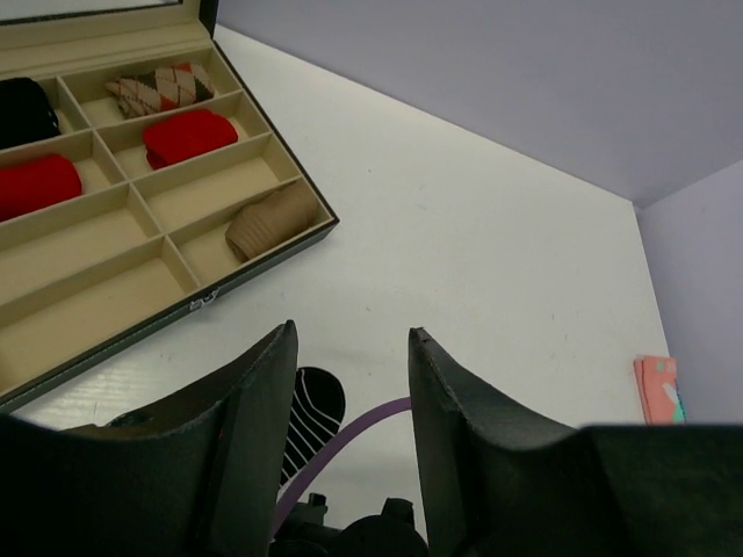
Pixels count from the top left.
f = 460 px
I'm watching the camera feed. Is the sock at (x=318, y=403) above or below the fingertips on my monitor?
below

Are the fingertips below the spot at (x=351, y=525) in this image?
no

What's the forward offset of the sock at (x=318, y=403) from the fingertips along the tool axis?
about 11.7 cm

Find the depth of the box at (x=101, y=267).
about 38.1 cm

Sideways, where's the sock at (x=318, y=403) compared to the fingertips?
4.8 cm to the left

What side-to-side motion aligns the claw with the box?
22.3 cm to the left

